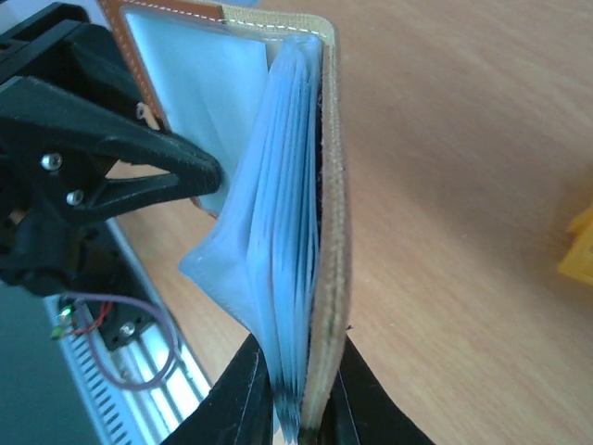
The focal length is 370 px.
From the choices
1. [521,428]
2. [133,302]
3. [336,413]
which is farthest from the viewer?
[133,302]

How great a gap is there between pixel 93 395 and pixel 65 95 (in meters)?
0.403

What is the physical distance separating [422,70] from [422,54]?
29mm

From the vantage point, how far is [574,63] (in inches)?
16.96

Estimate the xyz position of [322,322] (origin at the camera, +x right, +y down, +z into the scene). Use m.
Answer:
(0.005, 0.019, 0.066)

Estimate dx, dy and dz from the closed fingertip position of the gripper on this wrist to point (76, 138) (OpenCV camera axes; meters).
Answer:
(-0.077, -0.062, 0.031)

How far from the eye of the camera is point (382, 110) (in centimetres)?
46.6

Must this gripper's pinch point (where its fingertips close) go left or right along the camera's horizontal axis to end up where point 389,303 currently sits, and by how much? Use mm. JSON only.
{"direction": "right", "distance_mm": 100}

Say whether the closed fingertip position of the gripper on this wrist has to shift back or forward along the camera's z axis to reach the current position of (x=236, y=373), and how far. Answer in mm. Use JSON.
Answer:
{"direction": "back", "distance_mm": 27}

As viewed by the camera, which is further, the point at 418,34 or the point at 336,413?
the point at 418,34

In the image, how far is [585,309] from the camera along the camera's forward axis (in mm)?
340

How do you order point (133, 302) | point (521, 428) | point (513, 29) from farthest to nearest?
1. point (513, 29)
2. point (133, 302)
3. point (521, 428)

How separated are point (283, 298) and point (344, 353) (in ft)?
0.059

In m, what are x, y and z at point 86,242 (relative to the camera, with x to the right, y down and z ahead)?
(-0.233, 0.025, 0.407)

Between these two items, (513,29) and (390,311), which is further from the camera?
(513,29)

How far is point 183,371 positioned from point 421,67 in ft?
1.559

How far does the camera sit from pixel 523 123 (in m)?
0.418

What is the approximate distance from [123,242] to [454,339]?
0.411 metres

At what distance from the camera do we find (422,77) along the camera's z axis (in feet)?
1.544

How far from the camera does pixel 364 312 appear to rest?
0.383 meters

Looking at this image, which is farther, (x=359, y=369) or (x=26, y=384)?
(x=26, y=384)

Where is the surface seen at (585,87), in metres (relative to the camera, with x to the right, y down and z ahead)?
(0.337, -0.153, 0.417)

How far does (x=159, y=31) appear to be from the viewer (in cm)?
11.4

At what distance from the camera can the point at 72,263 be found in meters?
0.358

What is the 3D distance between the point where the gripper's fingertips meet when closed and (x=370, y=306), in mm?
305

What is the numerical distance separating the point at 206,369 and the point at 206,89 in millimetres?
352

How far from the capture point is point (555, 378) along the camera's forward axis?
1.068 feet
